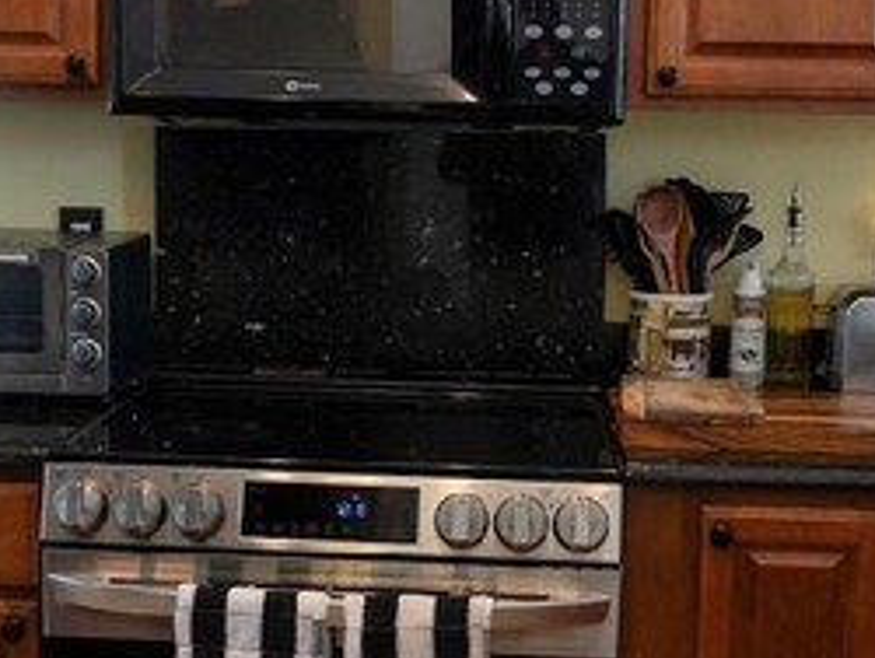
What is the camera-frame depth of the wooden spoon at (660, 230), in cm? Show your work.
Edges: (657, 182), (678, 293)
Real size across the line of sight ~ 18.9 cm
Size in the image = sqrt((678 - 657)**2 + (293 - 182)**2) = 113 px
Focal length ~ 1600 px
Distance = focal length * real size / size in the image = 1600 * 18.9 / 113 = 267.6 cm
